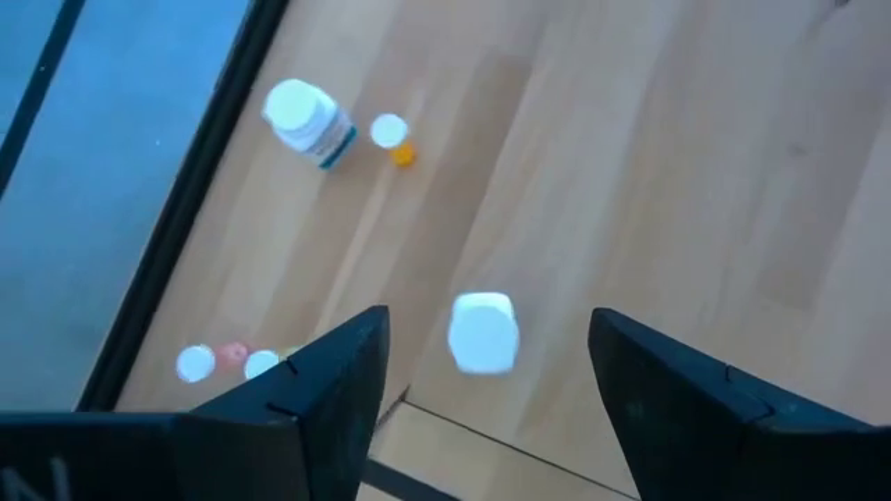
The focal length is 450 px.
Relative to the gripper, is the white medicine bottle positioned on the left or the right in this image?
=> left
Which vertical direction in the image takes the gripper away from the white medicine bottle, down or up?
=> down
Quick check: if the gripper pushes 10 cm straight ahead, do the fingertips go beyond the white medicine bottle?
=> no
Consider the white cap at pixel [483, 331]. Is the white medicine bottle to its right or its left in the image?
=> left
